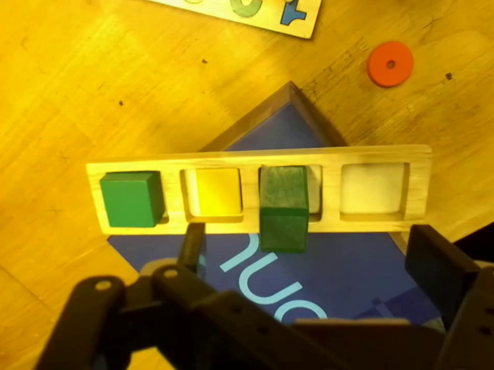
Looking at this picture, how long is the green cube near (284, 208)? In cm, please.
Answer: About 4.8 cm.
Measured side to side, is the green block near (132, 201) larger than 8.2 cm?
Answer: No.
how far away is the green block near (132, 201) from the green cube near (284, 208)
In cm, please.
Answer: About 9.2 cm.
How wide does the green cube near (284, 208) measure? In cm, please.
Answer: About 2.6 cm.
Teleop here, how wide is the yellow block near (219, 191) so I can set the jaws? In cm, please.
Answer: About 3.3 cm.
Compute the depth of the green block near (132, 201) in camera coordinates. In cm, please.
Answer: About 22.7 cm.
